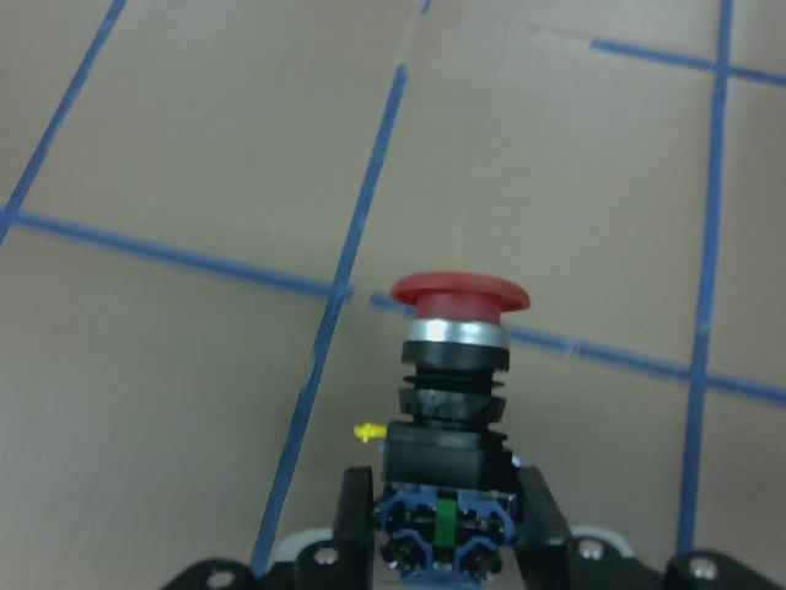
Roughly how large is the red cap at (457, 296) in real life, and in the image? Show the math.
True size ~ 3.6 cm
Endpoints: (391, 291), (528, 302)
Apparent size = sqrt((528 - 391)**2 + (302 - 291)**2) = 137 px
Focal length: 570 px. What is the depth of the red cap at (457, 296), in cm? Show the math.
Depth = focal length * true size / apparent size = 570 * 3.6 / 137 = 15.0 cm
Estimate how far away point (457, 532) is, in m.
0.13
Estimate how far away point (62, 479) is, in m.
0.35
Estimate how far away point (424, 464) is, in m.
0.13
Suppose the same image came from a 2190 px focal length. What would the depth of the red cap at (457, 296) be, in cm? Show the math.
Depth = focal length * true size / apparent size = 2190 * 3.6 / 137 = 57.5 cm
